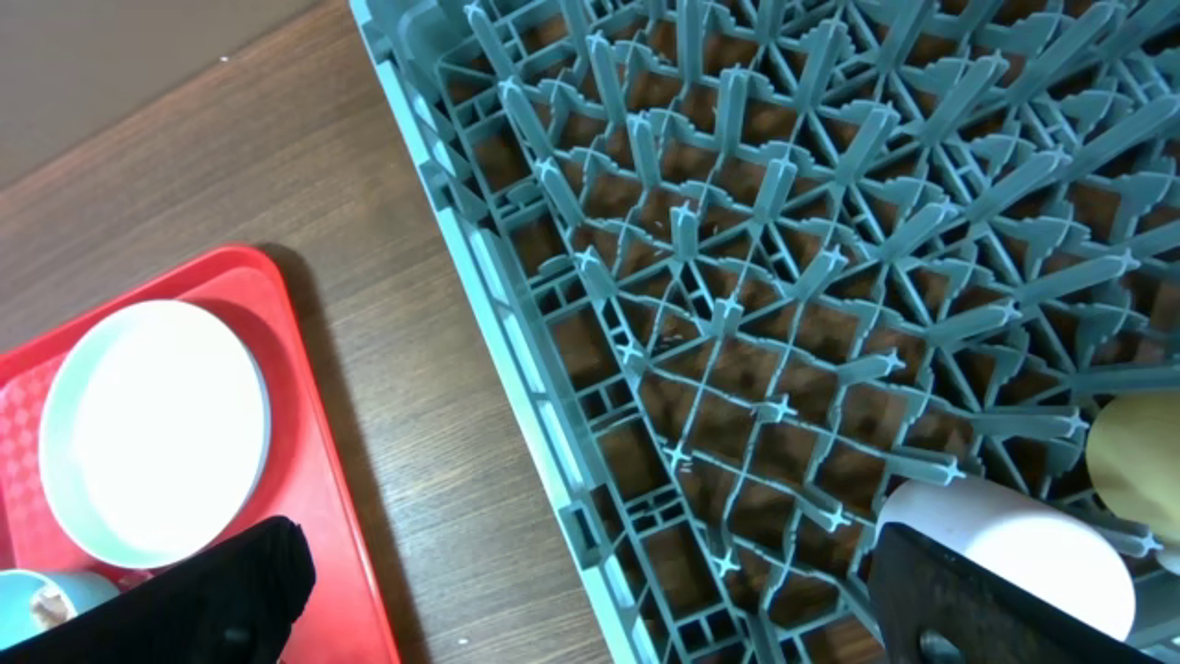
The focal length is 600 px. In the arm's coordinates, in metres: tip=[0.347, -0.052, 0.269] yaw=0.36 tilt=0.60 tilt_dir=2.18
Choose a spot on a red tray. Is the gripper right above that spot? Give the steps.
Red tray: at (231, 283)
Where the gripper would land: (658, 457)
Offset right in the image ≈ -0.314 m
Offset up in the image ≈ 0.118 m
Image right, in the arm's axes = (cos(yaw), sin(yaw)) = (cos(0.36), sin(0.36)) = (0.936, 0.352)
Image up, in the arm's axes = (-sin(yaw), cos(yaw)) = (-0.352, 0.936)
Move = offset right × image right + offset up × image up = -0.314 × (0.936, 0.352) + 0.118 × (-0.352, 0.936) = (-0.335, 0.000) m
Target = tip + move = (0.347, -0.052) + (-0.335, 0.000) = (0.012, -0.052) m
Distance to move = √((-0.335)² + 0.000²) = 0.335 m
Lined up (within 0.02 m)? 0.335 ≥ 0.02, so no
